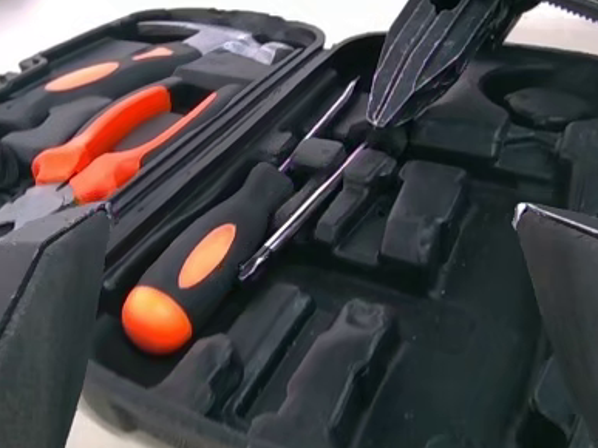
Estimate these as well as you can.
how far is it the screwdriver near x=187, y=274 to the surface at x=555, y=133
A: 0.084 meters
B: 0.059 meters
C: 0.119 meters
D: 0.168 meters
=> D
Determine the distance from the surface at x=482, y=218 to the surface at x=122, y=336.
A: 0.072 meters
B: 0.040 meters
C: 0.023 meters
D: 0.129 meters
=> D
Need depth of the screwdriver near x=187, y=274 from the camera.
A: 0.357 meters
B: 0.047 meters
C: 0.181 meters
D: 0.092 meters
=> C
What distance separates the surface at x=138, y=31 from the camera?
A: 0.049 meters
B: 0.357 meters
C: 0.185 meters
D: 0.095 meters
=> B
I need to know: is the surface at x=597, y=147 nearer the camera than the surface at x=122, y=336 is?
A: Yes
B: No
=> B
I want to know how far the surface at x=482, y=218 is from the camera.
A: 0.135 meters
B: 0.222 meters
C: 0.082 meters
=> B
